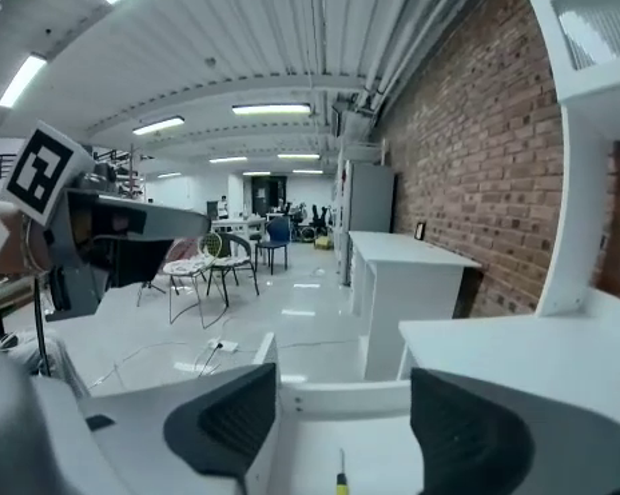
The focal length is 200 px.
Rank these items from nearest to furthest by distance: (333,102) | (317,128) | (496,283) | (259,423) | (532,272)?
(259,423), (532,272), (496,283), (333,102), (317,128)

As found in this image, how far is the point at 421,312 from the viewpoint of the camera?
0.883m

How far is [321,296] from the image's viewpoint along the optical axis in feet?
7.265

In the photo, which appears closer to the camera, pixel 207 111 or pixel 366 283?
pixel 366 283

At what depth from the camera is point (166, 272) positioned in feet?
4.964

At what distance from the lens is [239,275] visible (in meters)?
2.886

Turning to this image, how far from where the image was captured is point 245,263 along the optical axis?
202.8 cm

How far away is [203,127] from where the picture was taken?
4.036 m

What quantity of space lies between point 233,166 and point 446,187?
16.162 feet

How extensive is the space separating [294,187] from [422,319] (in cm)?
446.8

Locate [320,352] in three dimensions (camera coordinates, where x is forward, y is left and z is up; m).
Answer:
(1.296, -0.053, -0.738)

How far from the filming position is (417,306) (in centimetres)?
87.9

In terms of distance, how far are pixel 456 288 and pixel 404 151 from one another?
1808 mm

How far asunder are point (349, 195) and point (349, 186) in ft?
0.355

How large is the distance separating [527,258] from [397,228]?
1728 millimetres

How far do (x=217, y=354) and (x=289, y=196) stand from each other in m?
4.136

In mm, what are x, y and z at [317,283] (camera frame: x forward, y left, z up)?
(2621, -90, -473)

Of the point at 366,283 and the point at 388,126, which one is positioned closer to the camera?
the point at 366,283

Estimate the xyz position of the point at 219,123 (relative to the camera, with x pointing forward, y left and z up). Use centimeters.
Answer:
(393.7, 196.9, 264.0)

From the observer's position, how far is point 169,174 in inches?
199.61

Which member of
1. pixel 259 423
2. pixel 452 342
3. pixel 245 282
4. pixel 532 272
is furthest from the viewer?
pixel 245 282

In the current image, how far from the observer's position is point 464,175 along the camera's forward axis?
0.990m

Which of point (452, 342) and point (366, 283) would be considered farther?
point (366, 283)
